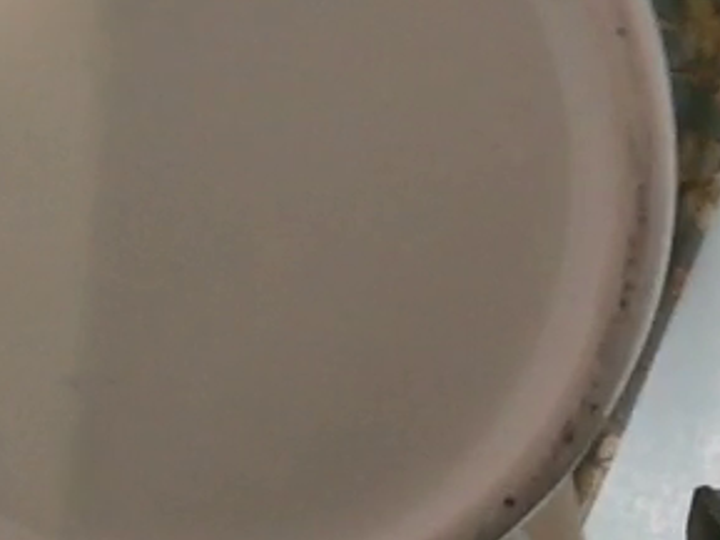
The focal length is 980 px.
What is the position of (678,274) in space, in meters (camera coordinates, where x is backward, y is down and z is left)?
(-0.193, 0.001, -0.065)

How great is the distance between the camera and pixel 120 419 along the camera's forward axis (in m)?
0.082

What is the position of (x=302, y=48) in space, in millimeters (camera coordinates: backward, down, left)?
(-77, -16, 4)

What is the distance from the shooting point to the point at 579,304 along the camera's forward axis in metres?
0.073

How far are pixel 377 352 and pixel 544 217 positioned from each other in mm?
17

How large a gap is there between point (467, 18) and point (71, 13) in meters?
0.029

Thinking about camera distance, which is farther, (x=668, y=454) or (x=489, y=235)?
(x=668, y=454)

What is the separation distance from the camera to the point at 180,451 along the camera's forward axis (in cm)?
8.2

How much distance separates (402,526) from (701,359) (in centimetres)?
14.2

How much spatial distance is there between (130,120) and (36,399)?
0.92 inches

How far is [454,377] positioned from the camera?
7.7 cm

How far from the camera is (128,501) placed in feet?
0.272

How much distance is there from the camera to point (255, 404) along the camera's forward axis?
8.1 cm

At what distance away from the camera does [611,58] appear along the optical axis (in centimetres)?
6.8

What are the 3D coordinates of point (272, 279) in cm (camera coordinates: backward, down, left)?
(-8.0, 0.1, 0.7)

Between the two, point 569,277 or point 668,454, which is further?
point 668,454

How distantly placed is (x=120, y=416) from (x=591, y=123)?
44 mm

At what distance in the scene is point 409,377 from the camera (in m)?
0.078

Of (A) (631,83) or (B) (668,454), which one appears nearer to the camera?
(A) (631,83)

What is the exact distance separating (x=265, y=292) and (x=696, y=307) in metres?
0.145

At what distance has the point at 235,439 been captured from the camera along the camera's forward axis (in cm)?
8.1
